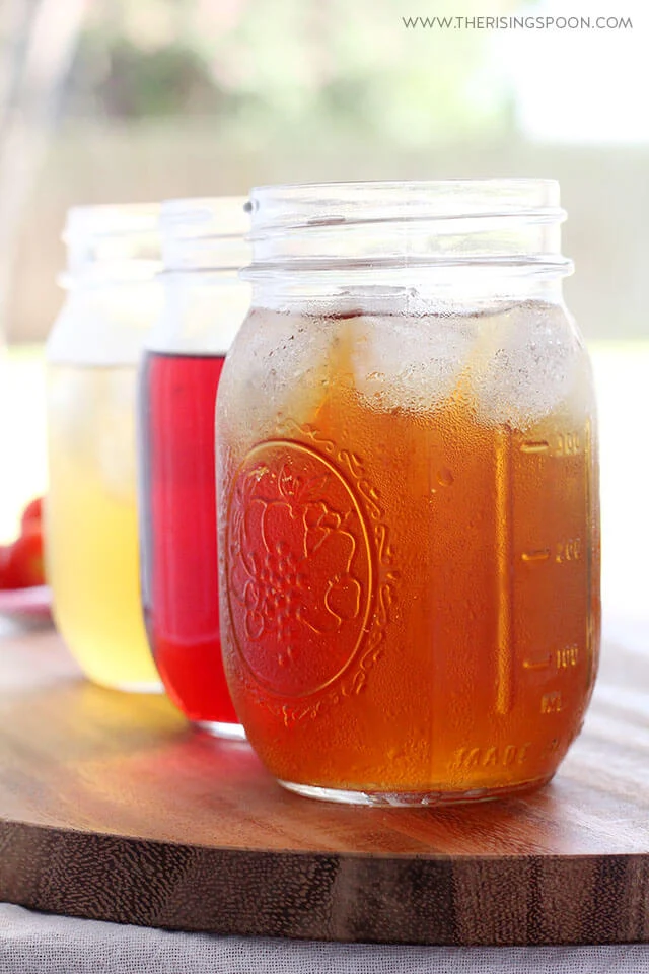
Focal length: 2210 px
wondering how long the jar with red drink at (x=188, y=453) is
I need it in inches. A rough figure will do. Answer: 5
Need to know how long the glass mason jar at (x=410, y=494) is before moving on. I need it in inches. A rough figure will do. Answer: 5
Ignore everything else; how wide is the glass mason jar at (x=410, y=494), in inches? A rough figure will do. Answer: 3
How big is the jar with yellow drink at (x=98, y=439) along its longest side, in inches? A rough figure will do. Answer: 5
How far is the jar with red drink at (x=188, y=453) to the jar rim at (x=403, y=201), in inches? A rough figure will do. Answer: 4
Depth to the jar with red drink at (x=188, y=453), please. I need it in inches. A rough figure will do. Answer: 20
